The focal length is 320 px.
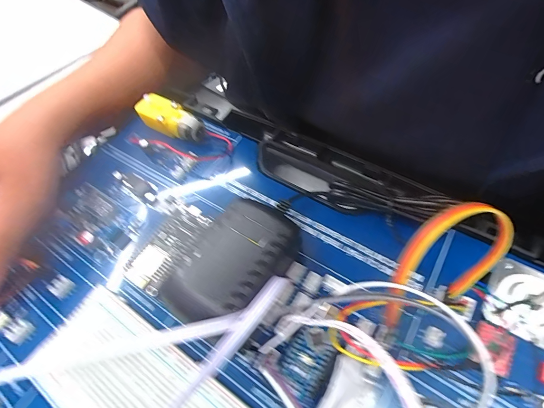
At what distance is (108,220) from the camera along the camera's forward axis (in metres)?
0.239

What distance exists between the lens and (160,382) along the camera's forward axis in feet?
0.571

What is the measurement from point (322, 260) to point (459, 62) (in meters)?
0.142

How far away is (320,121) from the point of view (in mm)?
270

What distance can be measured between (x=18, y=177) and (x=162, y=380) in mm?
153

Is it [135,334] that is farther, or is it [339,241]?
[339,241]

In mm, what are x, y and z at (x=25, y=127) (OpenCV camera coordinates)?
(-168, -53, 223)

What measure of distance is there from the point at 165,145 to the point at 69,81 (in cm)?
9.0

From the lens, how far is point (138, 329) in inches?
7.42

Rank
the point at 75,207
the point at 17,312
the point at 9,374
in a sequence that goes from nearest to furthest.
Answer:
the point at 9,374
the point at 17,312
the point at 75,207

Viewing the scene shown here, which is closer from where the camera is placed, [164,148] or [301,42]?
[301,42]

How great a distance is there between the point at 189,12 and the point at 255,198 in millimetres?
155

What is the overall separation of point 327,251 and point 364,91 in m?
0.115

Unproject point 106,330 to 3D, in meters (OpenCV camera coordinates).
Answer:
(-0.092, 0.070, 0.189)

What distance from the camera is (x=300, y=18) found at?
0.609 feet

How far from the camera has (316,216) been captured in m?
0.229

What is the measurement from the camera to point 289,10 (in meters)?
0.182

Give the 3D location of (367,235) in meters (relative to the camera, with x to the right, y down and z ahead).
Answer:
(0.064, 0.021, 0.217)

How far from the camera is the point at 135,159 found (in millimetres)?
267

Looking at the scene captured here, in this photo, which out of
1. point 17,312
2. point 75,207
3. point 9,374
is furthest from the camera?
point 75,207

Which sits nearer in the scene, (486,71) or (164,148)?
(486,71)

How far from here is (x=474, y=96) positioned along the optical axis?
0.599ft

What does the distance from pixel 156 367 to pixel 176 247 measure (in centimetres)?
6.6
